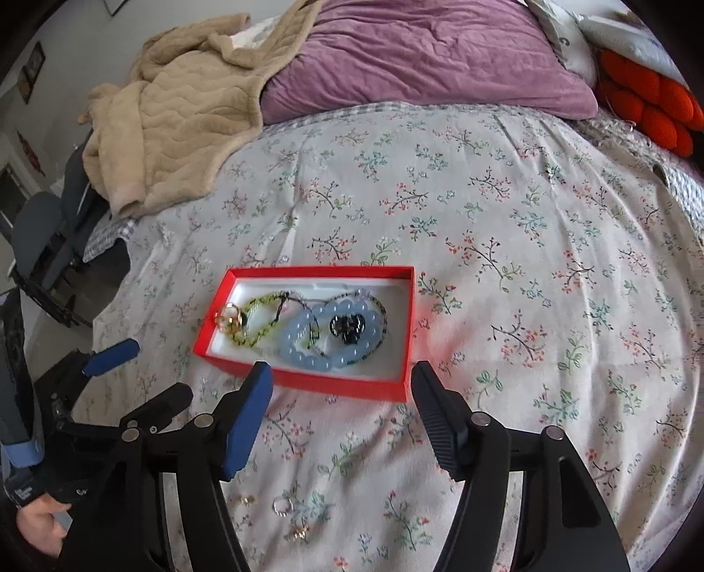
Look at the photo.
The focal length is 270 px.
[request] Work out how far the spot at pixel (436, 168) is from the camera's viewpoint. I need it in cm.
[reply] around 31.0cm
[request] Work out how far the spot at pixel (546, 366) is from the camera's viewpoint. I need it in cm.
[reply] around 17.2cm
[request] Work out how far the spot at pixel (393, 320) is from the camera's viewpoint. I need it in cm.
[reply] around 20.0cm
[request] Work out how far the spot at pixel (547, 249) is from the camera's viewpoint. I need it in cm.
[reply] around 22.2cm
